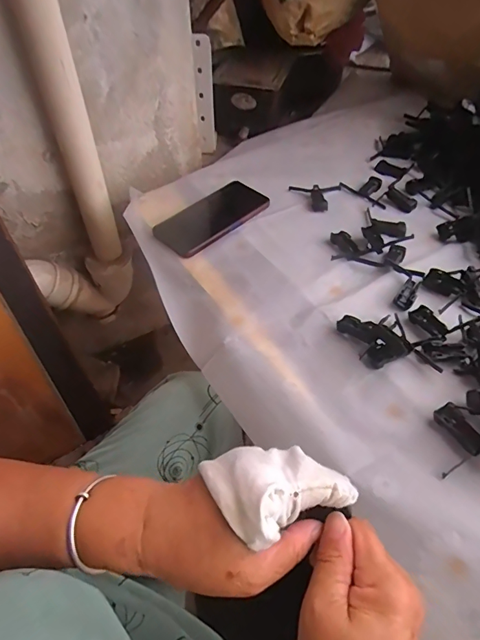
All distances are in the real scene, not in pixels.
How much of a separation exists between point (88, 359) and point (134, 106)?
53.3 centimetres

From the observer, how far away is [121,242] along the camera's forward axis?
2.633 ft

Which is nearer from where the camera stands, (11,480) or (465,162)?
(11,480)

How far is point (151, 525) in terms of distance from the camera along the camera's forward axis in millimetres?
250

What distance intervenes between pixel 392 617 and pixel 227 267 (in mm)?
402

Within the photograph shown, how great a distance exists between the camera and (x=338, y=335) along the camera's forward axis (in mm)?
470

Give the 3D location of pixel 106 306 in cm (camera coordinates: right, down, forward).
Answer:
(-25.5, -2.5, 80.8)

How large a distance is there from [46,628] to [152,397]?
272mm

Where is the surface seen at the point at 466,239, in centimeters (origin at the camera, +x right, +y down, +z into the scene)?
(29.6, -10.5, 55.3)

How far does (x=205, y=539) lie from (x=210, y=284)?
0.335 metres

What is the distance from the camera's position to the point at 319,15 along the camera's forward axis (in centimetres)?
66.8

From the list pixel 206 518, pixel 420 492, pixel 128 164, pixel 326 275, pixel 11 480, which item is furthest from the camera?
pixel 128 164

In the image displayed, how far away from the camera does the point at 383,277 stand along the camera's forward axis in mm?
513

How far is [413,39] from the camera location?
2.325 feet

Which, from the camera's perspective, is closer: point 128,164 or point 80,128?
point 80,128

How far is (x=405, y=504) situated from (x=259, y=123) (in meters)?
0.696

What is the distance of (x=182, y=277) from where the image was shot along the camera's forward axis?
537 millimetres

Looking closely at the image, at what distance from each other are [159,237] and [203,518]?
0.416 m

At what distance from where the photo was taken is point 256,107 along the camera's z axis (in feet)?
2.547

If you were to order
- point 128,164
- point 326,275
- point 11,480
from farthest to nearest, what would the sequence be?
point 128,164 → point 326,275 → point 11,480

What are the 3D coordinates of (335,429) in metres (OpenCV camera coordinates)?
(0.088, 0.101, 0.391)

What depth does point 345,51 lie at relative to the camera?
82.1 centimetres
